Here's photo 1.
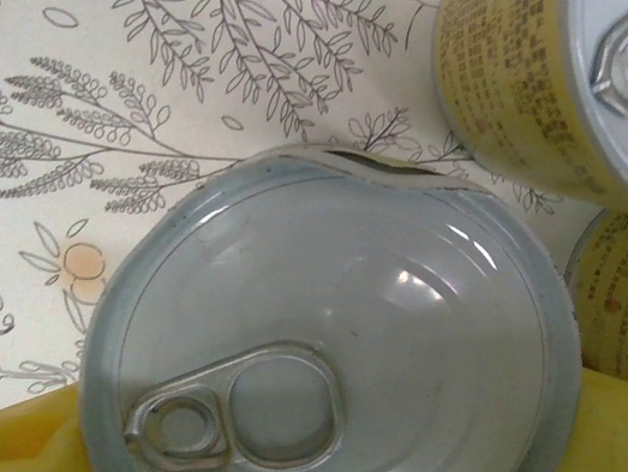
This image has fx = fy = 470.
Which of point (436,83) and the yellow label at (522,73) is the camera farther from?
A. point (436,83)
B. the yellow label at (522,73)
A
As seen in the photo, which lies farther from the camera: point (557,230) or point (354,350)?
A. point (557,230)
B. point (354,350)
A
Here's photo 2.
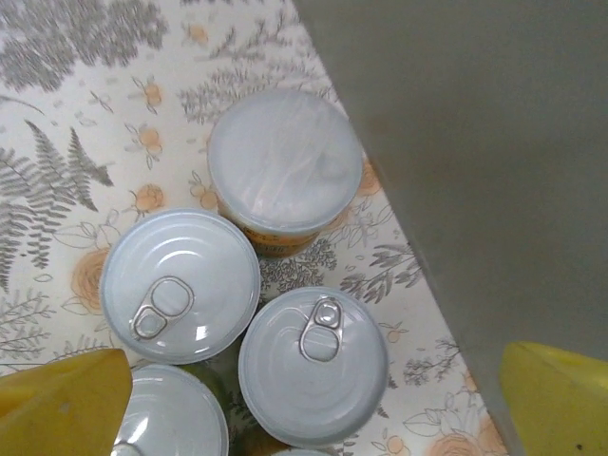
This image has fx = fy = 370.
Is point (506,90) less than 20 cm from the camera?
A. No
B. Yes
B
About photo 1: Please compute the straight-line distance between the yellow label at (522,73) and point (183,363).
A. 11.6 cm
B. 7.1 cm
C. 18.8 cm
B
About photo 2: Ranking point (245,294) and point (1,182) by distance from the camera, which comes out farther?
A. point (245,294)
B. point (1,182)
B
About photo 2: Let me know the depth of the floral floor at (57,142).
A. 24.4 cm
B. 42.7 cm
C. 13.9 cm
A
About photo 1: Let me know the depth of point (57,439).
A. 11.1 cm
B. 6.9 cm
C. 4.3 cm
B
